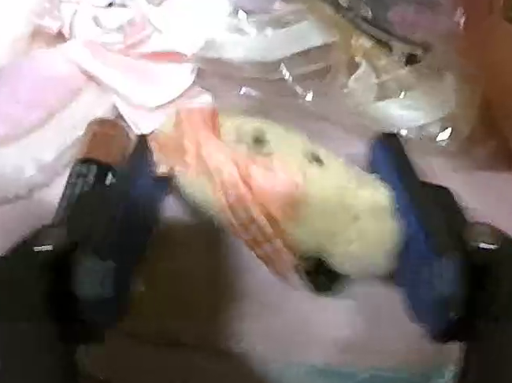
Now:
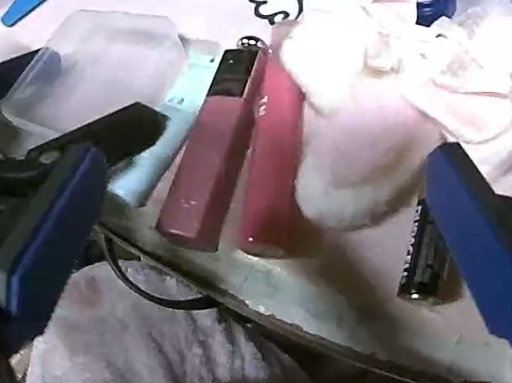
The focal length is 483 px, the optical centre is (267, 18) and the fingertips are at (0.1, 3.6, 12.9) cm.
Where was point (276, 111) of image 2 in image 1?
out of view
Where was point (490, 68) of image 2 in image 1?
[170, 34]
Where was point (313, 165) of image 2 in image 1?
out of view
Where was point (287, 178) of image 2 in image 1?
out of view
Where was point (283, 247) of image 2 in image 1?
out of view
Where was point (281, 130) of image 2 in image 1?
out of view
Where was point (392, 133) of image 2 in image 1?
[44, 90]
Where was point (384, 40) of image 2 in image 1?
[53, 3]
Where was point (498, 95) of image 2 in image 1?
[175, 58]
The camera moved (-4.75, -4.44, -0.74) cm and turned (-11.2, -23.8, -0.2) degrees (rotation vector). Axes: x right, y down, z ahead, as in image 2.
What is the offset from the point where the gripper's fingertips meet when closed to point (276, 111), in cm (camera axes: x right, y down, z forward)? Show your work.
In image 1: out of view, so can't triangulate
Depth ≈ 18.1 cm
Right of the camera = (x − centre x) × depth / focal length = (276 − 267) × 18.1 / 483 = 0.3 cm
Down from the camera = (y − centre y) × depth / focal length = (111 − 18) × 18.1 / 483 = 3.5 cm
Offset = (right, down, depth) − fingertips = (0.3, 3.5, 18.1) − (0.1, 3.6, 12.9) = (0.2, -0.1, 5.2) cm
Between the fingers? no
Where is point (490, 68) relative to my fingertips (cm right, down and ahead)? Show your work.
In image 1: (170, 34)
Lens distortion: significant, but it mostly cancels in the depth
Without the rotation = (170, 34) rotated by (11.2, 23.8, 0.2) degrees = (374, -63)
Shift in y = -63 − 68 = -131 px
Pixels from centre = -63 − 18 = -81 px
Depth = (focal length × move down − pixels from centre × move ahead) / shift = (483 × (-4.44) − (-81) × (-0.74)) / (-131) = (-2144.52 − 59.94) / (-131) = -2204.46 / (-131) = 16.8 cm
Right of the camera ≈ 8.4 cm
Down from the camera ≈ 1.9 cm
Offset = (right, down, depth) − fingertips = (8.4, 1.9, 16.8) − (0.1, 3.6, 12.9) = (8.3, -1.7, 3.9) cm
Between the fingers? no
